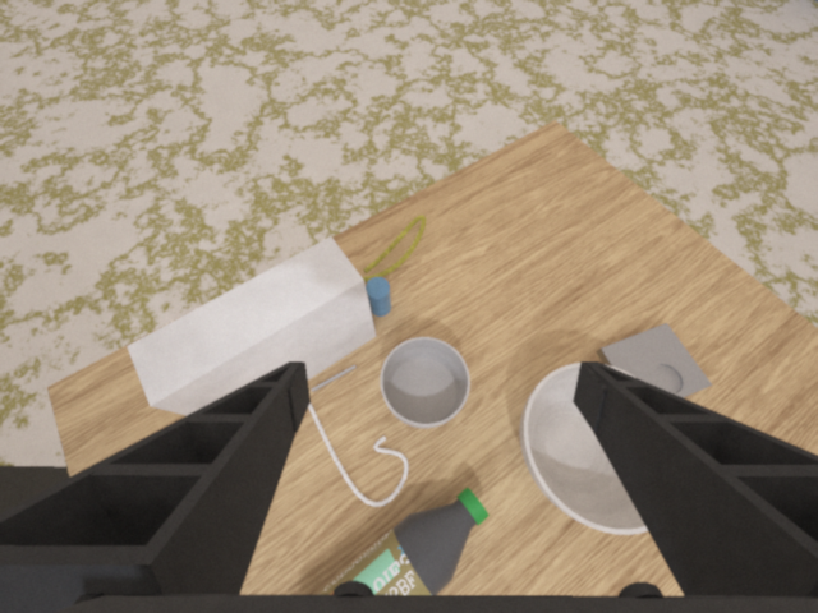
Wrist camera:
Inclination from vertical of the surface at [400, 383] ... 90 deg
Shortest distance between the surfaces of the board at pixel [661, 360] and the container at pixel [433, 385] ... 17.0 cm
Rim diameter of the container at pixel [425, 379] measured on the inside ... 8.6 cm
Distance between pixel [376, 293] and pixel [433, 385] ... 12.4 cm
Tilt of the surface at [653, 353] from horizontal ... 0 deg
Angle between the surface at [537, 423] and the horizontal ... 46 deg
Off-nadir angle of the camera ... 25 deg
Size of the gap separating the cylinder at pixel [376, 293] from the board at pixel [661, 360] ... 25.3 cm
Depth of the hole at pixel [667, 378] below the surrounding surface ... 0.4 cm
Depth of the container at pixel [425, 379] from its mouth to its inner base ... 4.9 cm
